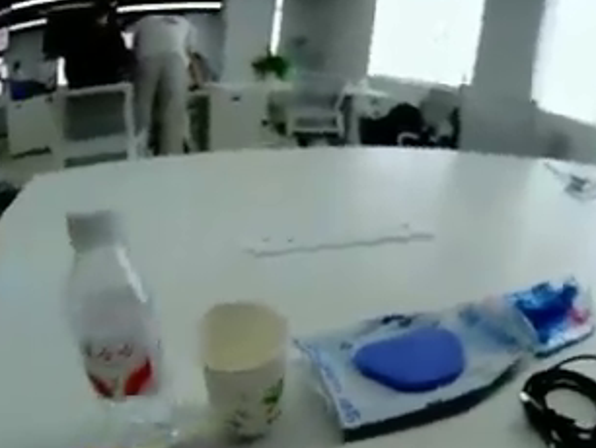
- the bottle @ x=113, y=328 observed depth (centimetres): 20.8
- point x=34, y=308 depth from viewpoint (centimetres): 40.7
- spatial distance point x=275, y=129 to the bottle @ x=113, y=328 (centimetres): 330.1
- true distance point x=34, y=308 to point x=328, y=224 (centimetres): 44.0
